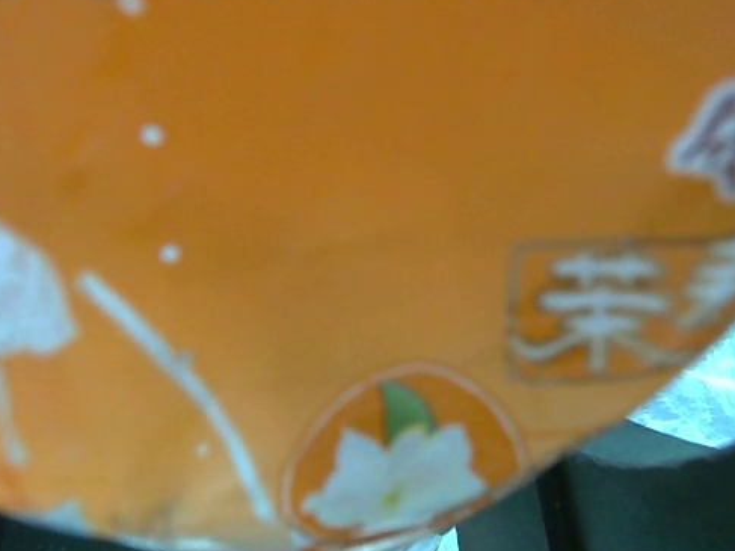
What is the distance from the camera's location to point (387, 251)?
0.153ft

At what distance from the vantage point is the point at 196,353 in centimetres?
4.9

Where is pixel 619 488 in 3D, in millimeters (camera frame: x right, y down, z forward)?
(22, 19, 54)

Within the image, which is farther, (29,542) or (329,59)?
(29,542)

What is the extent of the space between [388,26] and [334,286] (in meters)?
0.020

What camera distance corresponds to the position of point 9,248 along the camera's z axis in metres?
0.044

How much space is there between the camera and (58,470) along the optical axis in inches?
2.02

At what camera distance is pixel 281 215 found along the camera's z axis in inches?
1.75

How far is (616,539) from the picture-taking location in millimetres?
56

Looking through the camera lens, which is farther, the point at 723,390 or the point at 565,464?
the point at 723,390

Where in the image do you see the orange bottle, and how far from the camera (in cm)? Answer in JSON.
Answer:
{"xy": [322, 216], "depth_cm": 4.5}

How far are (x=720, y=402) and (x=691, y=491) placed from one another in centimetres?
22.9

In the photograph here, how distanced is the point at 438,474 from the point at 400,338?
1.6cm

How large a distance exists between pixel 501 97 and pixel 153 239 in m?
0.028

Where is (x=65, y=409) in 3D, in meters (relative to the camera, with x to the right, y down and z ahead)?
(-0.026, 0.011, 0.050)

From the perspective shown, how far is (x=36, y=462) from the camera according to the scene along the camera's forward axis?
0.051 metres

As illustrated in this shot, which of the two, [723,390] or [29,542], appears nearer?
[29,542]

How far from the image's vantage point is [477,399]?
5.3cm
